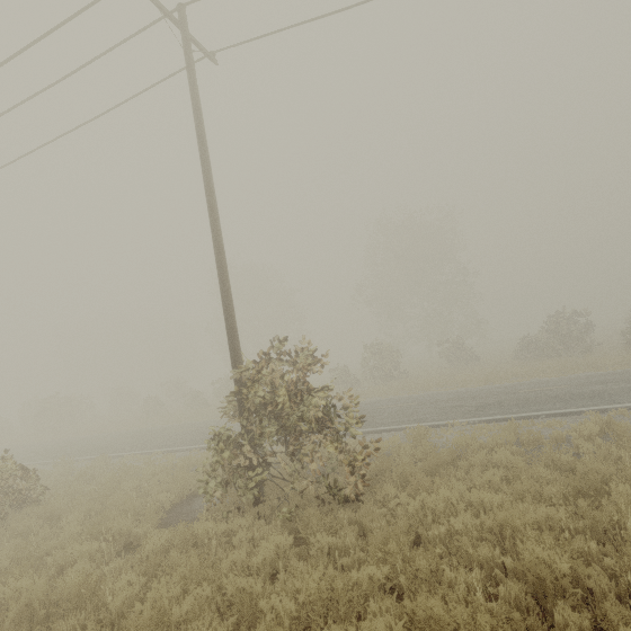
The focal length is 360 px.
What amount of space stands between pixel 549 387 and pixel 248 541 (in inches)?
543

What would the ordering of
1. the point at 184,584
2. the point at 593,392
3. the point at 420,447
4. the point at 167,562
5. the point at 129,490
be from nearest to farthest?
the point at 184,584, the point at 167,562, the point at 420,447, the point at 129,490, the point at 593,392

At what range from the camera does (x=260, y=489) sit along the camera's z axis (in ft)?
25.7

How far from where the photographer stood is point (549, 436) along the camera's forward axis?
929cm

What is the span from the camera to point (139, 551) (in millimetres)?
6291

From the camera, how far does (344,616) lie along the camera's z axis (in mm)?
4440

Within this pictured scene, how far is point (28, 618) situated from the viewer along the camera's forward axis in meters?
5.23

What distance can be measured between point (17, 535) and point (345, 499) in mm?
7700

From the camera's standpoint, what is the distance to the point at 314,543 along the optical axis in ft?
19.6

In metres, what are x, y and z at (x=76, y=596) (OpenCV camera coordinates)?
(-3.47, 4.08, 5.22)

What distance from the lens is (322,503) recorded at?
293 inches

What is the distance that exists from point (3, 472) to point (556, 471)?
43.0 ft

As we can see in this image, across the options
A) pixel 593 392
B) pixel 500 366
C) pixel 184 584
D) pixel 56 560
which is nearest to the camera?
pixel 184 584

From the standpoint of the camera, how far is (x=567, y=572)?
4.14 metres

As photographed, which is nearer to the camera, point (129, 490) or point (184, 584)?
point (184, 584)

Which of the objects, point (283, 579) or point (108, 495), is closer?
point (283, 579)

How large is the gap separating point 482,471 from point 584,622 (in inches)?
177

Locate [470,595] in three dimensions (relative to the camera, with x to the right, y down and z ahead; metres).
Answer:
(1.78, 3.24, 4.29)

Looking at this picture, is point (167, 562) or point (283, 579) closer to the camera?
point (283, 579)

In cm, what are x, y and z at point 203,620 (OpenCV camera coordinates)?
(-136, 369, 440)
